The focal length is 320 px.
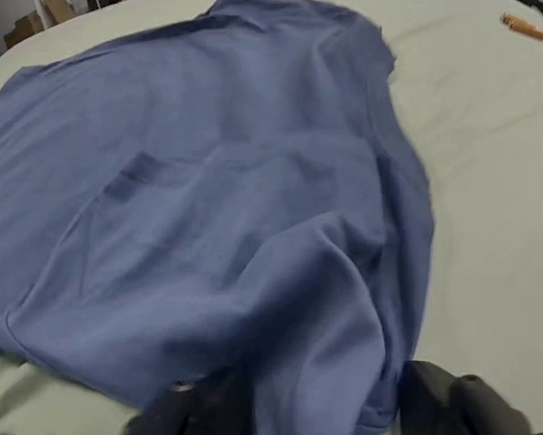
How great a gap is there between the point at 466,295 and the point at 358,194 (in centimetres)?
7.5

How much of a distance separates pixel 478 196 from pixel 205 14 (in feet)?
1.399

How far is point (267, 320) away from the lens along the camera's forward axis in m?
0.092

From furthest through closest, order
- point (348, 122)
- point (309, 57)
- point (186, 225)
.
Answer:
point (309, 57)
point (348, 122)
point (186, 225)

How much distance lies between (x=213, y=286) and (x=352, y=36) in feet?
0.923

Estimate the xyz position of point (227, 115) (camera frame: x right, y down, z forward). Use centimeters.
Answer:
(-3.8, -8.2, 24.9)

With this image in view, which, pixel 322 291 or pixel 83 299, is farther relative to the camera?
pixel 83 299

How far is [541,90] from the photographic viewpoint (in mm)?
238

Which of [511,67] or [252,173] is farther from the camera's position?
[511,67]

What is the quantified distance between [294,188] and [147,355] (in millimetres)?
115

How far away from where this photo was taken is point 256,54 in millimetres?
320

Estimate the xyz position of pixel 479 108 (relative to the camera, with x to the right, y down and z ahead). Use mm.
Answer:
(173, -97, 219)

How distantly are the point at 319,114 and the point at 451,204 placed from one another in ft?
0.353

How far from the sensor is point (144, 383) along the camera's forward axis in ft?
0.301

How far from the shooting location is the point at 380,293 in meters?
0.133

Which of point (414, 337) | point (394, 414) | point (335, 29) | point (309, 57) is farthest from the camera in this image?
point (335, 29)

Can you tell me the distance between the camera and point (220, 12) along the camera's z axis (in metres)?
0.383

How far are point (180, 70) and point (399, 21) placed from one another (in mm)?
314

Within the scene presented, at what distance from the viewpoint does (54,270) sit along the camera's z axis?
6.81 inches

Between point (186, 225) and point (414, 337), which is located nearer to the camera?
point (414, 337)

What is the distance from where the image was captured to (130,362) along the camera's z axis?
0.093 m

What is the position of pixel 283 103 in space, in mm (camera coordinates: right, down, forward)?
(8, -90, 241)

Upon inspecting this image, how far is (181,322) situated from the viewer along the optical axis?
95mm
